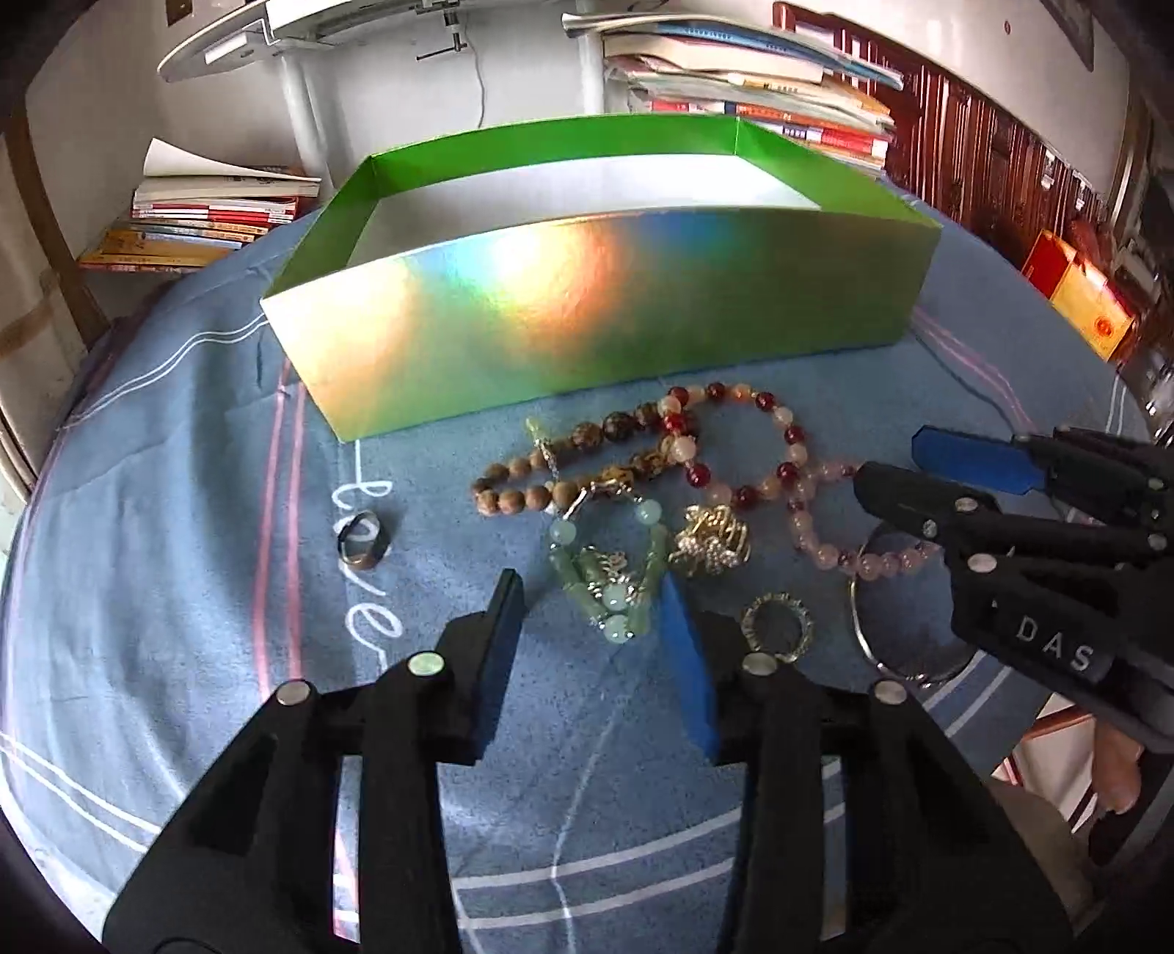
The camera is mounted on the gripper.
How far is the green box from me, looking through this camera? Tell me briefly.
I'd say 13 cm.

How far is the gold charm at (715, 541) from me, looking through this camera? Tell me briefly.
I'd say 12 cm.

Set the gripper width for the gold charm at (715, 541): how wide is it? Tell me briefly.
Just about 2 cm.

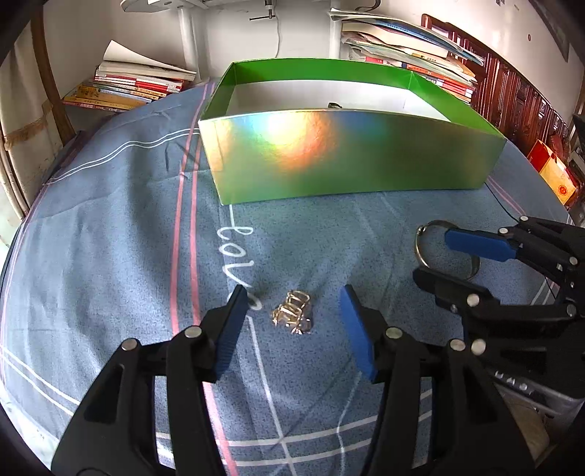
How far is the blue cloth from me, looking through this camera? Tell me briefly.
I'd say 15 cm.

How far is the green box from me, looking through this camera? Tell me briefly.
I'd say 13 cm.

